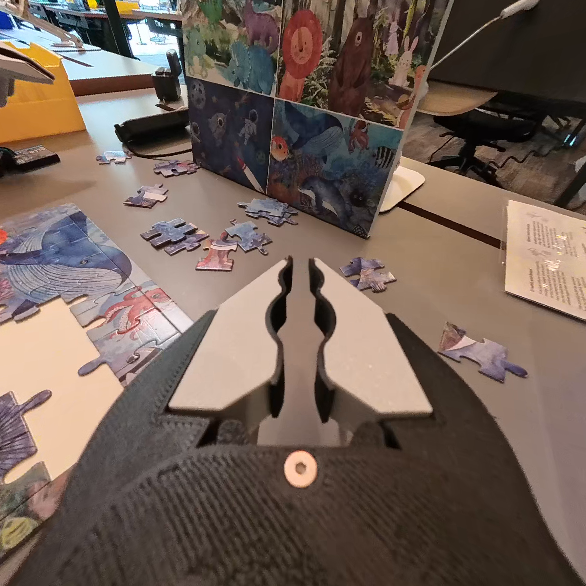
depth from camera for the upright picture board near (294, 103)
28 centimetres or so.
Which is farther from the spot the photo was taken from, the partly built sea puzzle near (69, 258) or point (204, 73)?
It would be point (204, 73).
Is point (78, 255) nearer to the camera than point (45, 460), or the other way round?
Point (45, 460) is closest.
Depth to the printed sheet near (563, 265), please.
Roughly 28 centimetres from the viewpoint.
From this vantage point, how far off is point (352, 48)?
22 centimetres, roughly.
